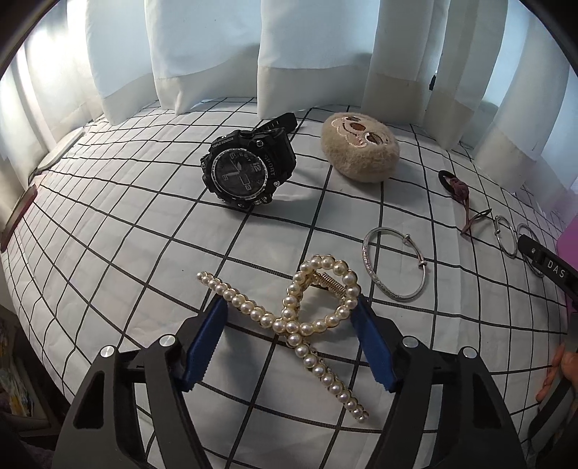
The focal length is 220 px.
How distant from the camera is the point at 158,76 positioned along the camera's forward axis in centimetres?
21.8

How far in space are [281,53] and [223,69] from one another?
0.132 metres

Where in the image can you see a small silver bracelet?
[394, 269]

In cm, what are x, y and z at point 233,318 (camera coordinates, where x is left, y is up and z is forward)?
(3.2, -4.4, 11.9)

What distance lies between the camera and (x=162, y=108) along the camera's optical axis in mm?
288

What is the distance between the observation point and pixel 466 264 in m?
0.135

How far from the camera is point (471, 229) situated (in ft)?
0.506

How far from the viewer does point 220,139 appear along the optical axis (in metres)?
0.124

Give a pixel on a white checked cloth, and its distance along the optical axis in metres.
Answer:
(126, 235), 0.150 metres

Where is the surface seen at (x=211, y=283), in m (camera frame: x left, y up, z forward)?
(0.045, -0.024, 0.120)

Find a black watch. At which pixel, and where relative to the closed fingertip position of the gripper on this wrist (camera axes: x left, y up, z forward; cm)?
(249, 170), offset (2.5, 8.1, 0.7)

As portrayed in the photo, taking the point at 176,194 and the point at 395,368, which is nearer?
the point at 395,368

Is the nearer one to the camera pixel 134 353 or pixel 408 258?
pixel 134 353

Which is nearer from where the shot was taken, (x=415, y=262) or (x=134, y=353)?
(x=134, y=353)

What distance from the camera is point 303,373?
10.2 cm

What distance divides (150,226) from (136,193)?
0.187 ft

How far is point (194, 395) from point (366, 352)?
9.5 cm

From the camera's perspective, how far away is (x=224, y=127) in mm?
232

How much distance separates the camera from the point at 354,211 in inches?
6.31

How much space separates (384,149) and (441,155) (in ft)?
0.458

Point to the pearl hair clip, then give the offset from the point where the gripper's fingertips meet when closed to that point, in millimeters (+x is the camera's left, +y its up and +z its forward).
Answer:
[289, 318], offset (0, -4, -24)
